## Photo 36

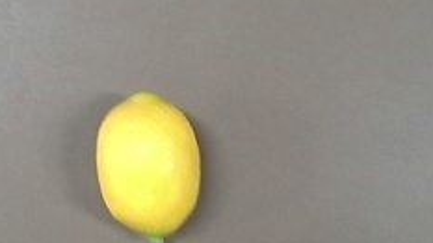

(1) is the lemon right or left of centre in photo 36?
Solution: Left
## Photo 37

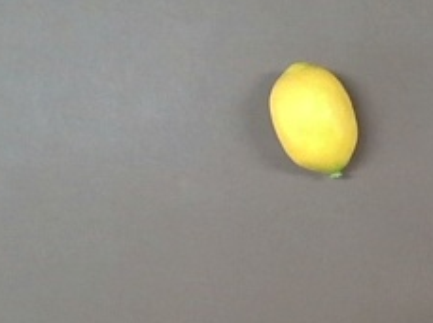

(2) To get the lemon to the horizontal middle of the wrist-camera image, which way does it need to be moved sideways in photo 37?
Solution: Left
